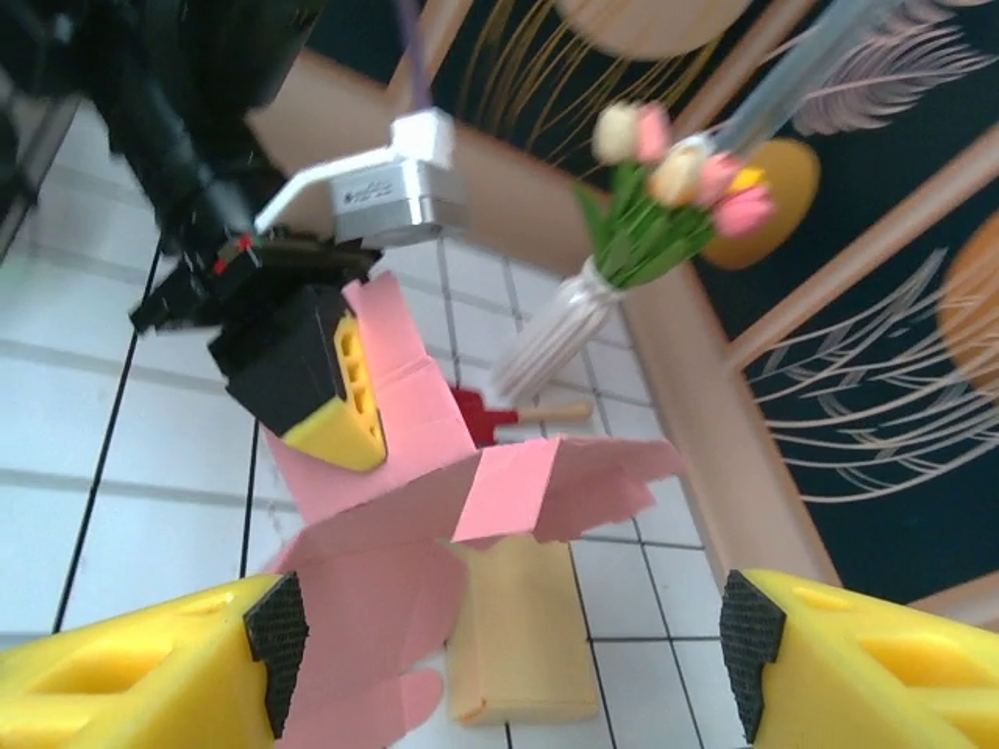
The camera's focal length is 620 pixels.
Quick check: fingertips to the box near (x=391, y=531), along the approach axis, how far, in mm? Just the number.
185
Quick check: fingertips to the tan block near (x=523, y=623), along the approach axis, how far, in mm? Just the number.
274
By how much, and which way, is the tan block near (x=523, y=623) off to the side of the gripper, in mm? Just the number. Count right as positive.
16
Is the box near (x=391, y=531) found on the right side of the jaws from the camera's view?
No.
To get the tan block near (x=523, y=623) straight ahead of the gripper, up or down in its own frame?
down
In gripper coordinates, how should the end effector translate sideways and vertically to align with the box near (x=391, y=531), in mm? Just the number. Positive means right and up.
-59, -141
